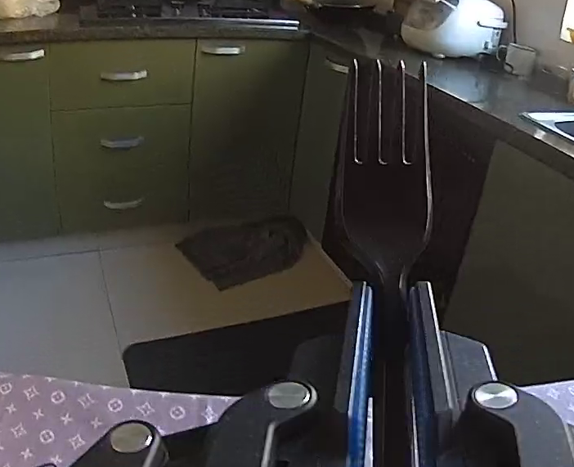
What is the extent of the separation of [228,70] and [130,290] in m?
0.783

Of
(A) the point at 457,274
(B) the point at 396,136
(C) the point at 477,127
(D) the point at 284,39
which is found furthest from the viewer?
(D) the point at 284,39

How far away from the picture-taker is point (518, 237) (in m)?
0.932

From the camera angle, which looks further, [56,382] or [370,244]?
[56,382]

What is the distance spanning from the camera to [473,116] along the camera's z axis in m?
0.995

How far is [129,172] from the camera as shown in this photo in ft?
5.369

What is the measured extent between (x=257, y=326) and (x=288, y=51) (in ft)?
2.939

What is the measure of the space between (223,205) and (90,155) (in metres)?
0.537

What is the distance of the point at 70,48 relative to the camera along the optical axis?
134.0 cm

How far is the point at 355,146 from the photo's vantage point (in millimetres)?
136

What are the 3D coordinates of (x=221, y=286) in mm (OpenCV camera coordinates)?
(-221, 179, 1680)

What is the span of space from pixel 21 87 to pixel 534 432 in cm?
159.3

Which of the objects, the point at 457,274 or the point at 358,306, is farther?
the point at 457,274

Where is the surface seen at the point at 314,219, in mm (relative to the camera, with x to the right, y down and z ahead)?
(99, -50, 1826)

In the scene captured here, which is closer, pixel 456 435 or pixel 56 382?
pixel 456 435

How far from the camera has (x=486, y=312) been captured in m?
1.065

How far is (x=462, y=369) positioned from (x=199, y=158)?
1.681 meters

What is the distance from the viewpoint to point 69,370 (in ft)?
4.184

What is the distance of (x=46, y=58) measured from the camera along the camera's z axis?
1322 mm

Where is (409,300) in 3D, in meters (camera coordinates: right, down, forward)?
(0.028, 0.016, 0.114)

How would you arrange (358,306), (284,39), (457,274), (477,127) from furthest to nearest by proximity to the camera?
(284,39) → (457,274) → (477,127) → (358,306)

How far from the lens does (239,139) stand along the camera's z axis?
5.683 ft

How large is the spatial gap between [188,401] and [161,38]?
1.301m
